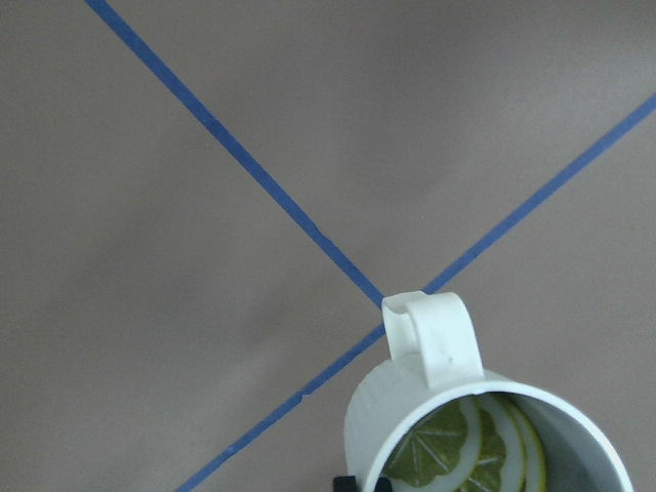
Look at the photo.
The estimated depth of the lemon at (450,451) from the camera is 0.184 metres.
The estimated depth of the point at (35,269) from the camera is 0.353 metres.
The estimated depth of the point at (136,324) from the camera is 0.371 metres.
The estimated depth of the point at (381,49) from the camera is 0.326 metres.
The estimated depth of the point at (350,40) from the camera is 0.323 metres.
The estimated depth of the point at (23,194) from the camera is 0.338 metres.
